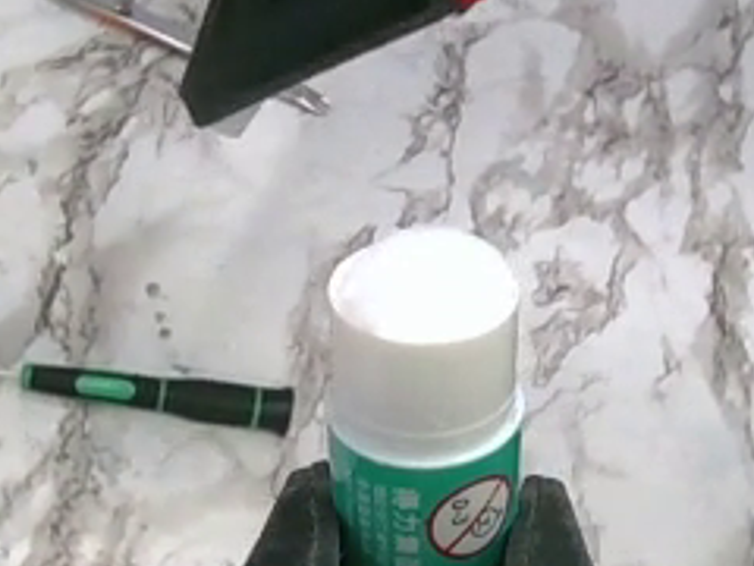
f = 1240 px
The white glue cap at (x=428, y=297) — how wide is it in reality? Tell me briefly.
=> Side to side, the width of the white glue cap at (x=428, y=297) is about 16 millimeters.
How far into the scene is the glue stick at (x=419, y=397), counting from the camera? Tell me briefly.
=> The camera sees the glue stick at (x=419, y=397) at a depth of 110 millimeters.
